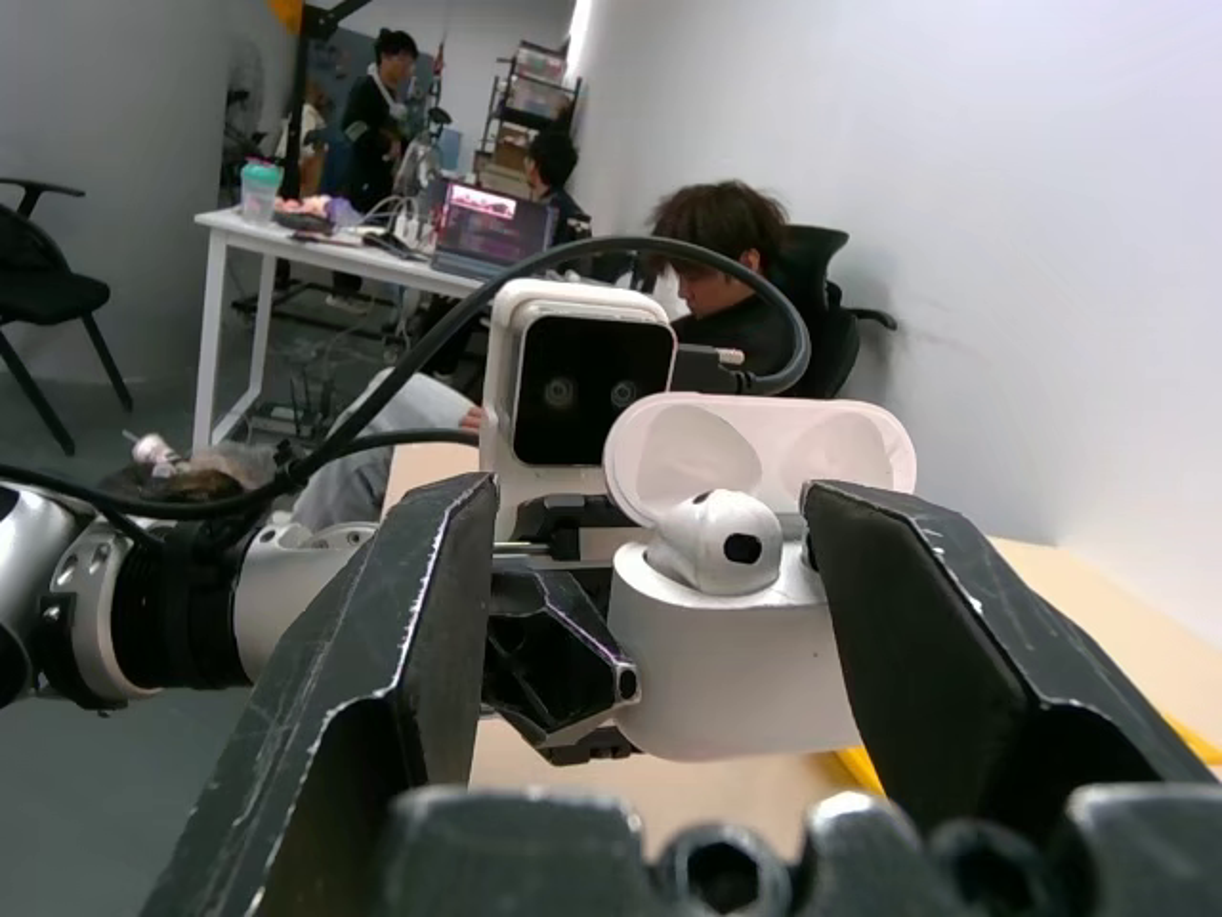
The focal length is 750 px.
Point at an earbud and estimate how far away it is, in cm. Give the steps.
Location: (718, 543)
Edge pixels: (714, 491), (714, 595)
Size in the image = 595 - 491 = 104 px
Real size ≈ 1.6 cm
Depth = focal length * real size / size in the image = 750 * 1.6 / 104 = 11.5 cm
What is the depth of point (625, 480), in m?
0.127
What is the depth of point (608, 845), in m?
0.050
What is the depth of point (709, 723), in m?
0.114
